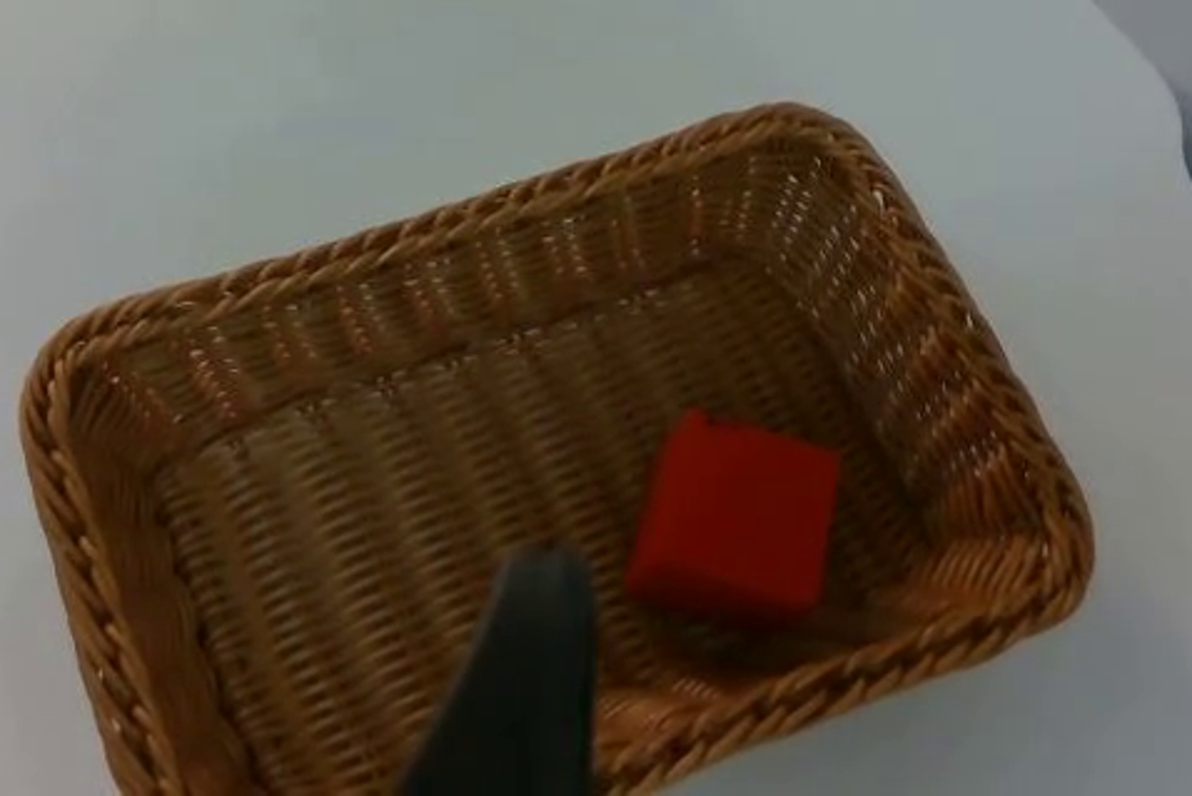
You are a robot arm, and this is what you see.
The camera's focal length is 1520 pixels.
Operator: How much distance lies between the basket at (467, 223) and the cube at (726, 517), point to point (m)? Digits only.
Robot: 0.123
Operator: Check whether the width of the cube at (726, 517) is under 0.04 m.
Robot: Nope
